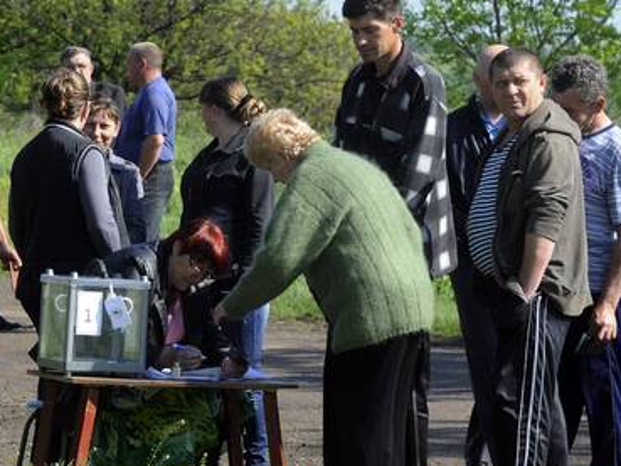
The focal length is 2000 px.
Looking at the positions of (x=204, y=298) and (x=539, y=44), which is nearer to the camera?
(x=204, y=298)

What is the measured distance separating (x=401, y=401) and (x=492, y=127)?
7.20 ft

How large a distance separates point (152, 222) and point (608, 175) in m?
5.45

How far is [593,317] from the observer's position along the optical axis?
903 cm

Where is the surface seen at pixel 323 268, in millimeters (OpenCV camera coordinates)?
(54, 142, 8044)

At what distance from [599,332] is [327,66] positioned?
30.9m

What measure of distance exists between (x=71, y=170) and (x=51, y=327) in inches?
49.8

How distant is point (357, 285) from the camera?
26.1ft

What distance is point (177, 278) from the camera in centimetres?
858

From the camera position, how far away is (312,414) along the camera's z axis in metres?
12.3

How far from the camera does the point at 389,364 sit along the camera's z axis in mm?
8091

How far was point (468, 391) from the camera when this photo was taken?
13860 millimetres

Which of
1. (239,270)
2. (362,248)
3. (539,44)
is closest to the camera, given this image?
(362,248)

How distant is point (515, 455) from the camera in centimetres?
821

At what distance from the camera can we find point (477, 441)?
397 inches

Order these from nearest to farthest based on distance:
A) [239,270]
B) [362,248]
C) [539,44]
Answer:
[362,248], [239,270], [539,44]

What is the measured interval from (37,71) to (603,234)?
32485 millimetres

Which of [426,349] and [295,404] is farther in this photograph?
[295,404]

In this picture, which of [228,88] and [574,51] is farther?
[574,51]

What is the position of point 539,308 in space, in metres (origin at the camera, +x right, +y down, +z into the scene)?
(0.95, 0.31, 8.25)

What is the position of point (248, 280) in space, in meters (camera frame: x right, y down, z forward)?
(-0.25, 0.19, 7.97)

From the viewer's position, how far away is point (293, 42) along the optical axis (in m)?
39.1

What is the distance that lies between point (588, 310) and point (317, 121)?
30860 millimetres
